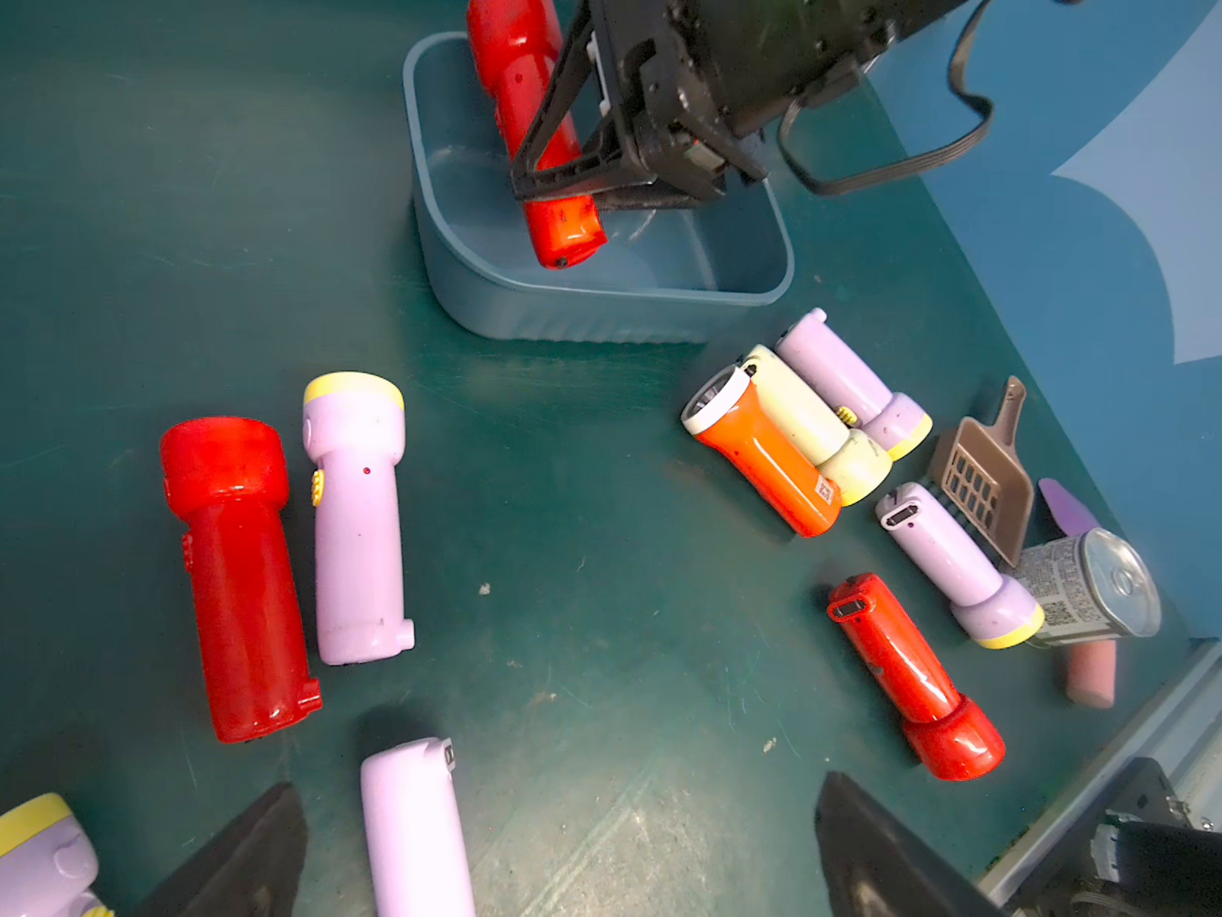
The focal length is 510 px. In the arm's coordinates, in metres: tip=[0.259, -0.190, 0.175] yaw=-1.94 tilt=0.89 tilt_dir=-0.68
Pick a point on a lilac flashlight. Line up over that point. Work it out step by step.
Lilac flashlight: at (416, 826)
Where the gripper would land: (434, 720)
Offset right in the picture ≈ -0.008 m
Offset up in the picture ≈ -0.032 m
Picture right, in the arm's axes = (cos(yaw), sin(yaw)) = (cos(-1.94), sin(-1.94)) = (-0.361, -0.933)
Picture up, in the arm's axes = (-sin(yaw), cos(yaw)) = (0.933, -0.361)
Move = offset right × picture right + offset up × picture up = -0.008 × (-0.361, -0.933) + (-0.032) × (0.933, -0.361) = (-0.027, 0.019) m
New position = tip + move = (0.259, -0.190) + (-0.027, 0.019) = (0.232, -0.171) m
Distance to move = √((-0.027)² + 0.019²) = 0.033 m
Lined up already (within 0.02 m)? 0.033 ≥ 0.02, so no
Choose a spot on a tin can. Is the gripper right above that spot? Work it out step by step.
Tin can: at (1094, 583)
Where the gripper would land: (434, 720)
Offset right in the picture ≈ 0.419 m
Offset up in the picture ≈ 0.075 m
Picture right, in the arm's axes = (cos(yaw), sin(yaw)) = (cos(-1.94), sin(-1.94)) = (-0.361, -0.933)
Picture up, in the arm's axes = (-sin(yaw), cos(yaw)) = (0.933, -0.361)
Move = offset right × picture right + offset up × picture up = 0.419 × (-0.361, -0.933) + 0.075 × (0.933, -0.361) = (-0.081, -0.418) m
New position = tip + move = (0.259, -0.190) + (-0.081, -0.418) = (0.178, -0.608) m
Distance to move = √((-0.081)² + (-0.418)²) = 0.426 m
Lined up (within 0.02 m)? 0.426 ≥ 0.02, so no
